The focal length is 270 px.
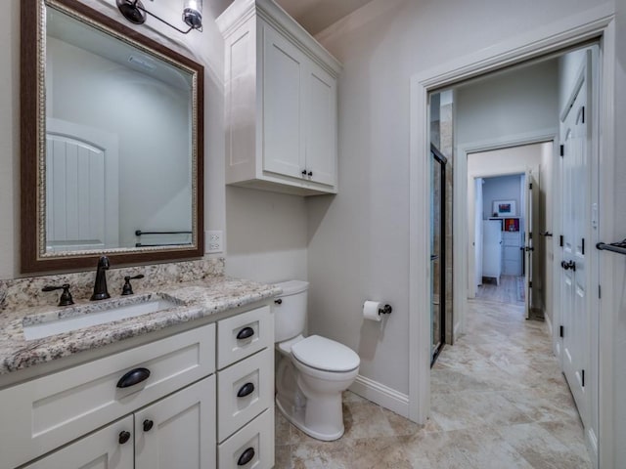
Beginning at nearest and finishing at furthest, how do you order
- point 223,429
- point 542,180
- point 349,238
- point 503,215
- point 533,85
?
point 223,429
point 349,238
point 533,85
point 542,180
point 503,215

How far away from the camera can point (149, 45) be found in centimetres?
128

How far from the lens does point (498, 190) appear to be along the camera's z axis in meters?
6.27

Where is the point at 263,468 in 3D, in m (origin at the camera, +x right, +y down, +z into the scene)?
(-0.22, 1.03, 1.18)

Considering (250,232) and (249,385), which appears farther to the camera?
(250,232)

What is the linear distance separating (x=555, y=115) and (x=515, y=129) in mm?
297

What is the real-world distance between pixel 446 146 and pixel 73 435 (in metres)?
3.13

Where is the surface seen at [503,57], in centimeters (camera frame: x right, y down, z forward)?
(95, -89, 133)

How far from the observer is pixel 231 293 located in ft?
3.65

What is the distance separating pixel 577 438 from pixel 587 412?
0.18 m

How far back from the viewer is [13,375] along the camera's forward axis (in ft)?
1.91

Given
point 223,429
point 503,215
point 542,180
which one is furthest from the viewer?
point 503,215

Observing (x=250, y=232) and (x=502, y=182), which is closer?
(x=250, y=232)

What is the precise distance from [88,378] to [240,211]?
1142mm

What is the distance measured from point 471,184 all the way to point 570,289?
117 inches

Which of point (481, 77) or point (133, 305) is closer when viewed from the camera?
point (133, 305)

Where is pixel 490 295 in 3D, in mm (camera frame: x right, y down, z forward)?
(3019, 1040, 4551)

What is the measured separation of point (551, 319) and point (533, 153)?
240 cm

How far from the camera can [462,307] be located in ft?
9.62

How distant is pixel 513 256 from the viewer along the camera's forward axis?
6.24 m

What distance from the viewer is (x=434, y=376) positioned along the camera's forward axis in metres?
2.11

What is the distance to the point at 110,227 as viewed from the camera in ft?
3.90

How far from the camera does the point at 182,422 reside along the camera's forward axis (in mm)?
885
